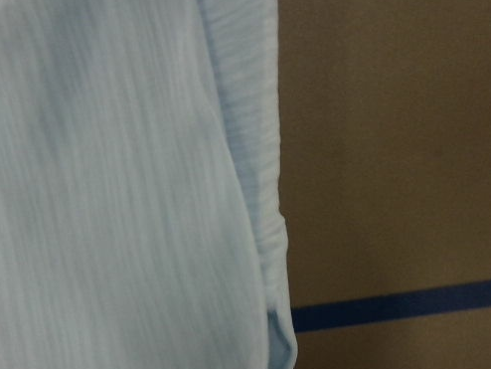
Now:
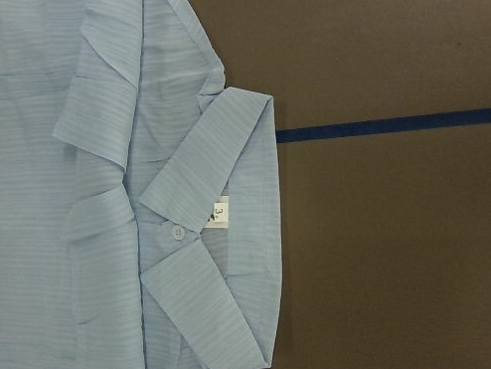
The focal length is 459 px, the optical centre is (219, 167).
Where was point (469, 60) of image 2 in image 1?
[460, 185]
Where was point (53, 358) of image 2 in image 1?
out of view
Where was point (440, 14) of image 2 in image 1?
[398, 93]
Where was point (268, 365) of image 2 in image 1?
out of view
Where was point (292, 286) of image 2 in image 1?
out of view
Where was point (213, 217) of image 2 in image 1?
out of view
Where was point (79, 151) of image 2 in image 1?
out of view
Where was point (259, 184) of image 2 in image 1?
out of view
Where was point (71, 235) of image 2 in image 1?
out of view
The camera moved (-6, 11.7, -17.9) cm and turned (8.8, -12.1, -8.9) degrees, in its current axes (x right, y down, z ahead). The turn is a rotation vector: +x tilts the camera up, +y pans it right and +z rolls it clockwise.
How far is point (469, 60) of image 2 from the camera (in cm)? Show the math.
Match in image 1: (460, 185)
Lens distortion: small
Without the rotation = (460, 185) rotated by (-8.8, 12.1, 8.9) degrees = (597, 318)
Parallax in y = 318 - 60 = 258 px
Pixels from centre = 318 - 167 = 151 px
Depth = (focal length × move down - pixels from centre × move ahead) / parallax = (459 × 11.7 - 151 × (-17.9)) / 258 = (5370.3 - (-2702.9)) / 258 = 8073.2 / 258 = 31.3 cm
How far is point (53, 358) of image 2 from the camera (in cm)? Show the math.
Match in image 1: out of view, so can't triangulate
Depth ≈ 39.9 cm
